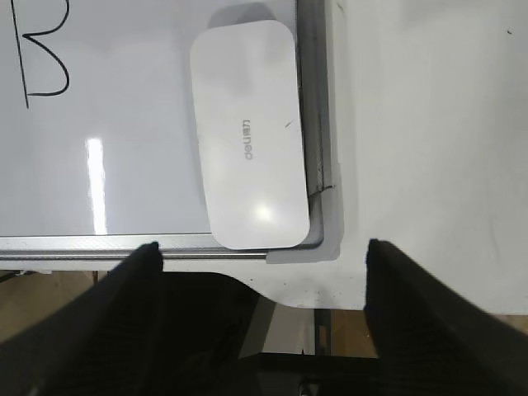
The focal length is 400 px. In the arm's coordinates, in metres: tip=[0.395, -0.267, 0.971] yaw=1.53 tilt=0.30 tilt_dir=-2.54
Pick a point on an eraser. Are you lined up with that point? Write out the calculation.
Eraser: pixel (248, 136)
Where the gripper would land: (296, 187)
Error right in the image ≈ -0.029 m
Error up in the image ≈ 0.030 m
Image right, in the arm's axes = (cos(yaw), sin(yaw)) = (cos(1.53), sin(1.53)) = (0.041, 0.999)
Image up, in the arm's axes = (-sin(yaw), cos(yaw)) = (-0.999, 0.041)
Move = error right · image right + error up · image up = -0.029 · (0.041, 0.999) + 0.030 · (-0.999, 0.041) = (-0.031, -0.028) m
Goal = tip + move = (0.395, -0.267) + (-0.031, -0.028) = (0.364, -0.295) m
Distance to move = √((-0.031)² + (-0.028)²) = 0.042 m
Lined up (within 0.02 m)? 0.042 ≥ 0.02, so no
